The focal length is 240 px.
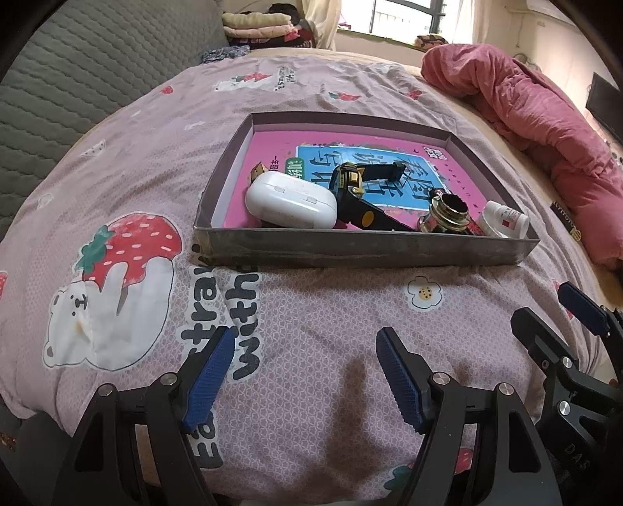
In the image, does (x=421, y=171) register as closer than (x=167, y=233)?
No

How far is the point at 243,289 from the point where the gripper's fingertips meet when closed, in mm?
51

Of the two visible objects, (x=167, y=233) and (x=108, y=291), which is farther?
(x=167, y=233)

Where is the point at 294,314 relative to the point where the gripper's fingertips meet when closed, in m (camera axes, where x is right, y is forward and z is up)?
(-0.008, 0.020, 0.005)

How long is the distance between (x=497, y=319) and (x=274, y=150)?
0.951ft

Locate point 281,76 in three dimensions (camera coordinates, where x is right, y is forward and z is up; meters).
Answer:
(-0.067, 0.483, 0.498)

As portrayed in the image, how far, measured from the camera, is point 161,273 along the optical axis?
0.499 feet

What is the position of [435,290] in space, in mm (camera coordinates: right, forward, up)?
(102, 171, -19)

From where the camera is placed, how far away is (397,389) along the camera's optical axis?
85 millimetres

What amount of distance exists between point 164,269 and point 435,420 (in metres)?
0.180

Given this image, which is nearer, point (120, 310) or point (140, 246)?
point (120, 310)

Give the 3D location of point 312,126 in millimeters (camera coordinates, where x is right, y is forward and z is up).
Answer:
(6, 290, 192)

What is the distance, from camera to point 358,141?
0.282 metres

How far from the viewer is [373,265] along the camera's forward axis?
17.2 centimetres

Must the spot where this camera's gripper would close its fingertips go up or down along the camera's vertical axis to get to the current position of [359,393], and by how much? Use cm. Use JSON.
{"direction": "down", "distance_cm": 3.9}

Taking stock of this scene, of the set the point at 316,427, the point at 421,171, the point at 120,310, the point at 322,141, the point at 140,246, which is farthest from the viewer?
the point at 322,141

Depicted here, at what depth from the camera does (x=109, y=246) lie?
163 mm

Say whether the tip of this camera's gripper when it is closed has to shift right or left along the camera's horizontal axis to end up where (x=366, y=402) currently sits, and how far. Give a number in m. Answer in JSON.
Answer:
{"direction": "right", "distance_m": 0.035}

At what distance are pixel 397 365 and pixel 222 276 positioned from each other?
4.78 inches

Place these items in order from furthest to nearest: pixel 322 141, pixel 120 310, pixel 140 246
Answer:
pixel 322 141 → pixel 140 246 → pixel 120 310

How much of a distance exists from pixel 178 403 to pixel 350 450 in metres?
0.101

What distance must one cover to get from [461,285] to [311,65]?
760 mm

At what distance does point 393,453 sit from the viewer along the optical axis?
0.106m

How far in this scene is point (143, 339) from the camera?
0.126 m

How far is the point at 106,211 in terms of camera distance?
0.191 meters

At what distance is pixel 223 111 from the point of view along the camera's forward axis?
1.116 feet

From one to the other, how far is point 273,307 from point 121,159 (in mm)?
322
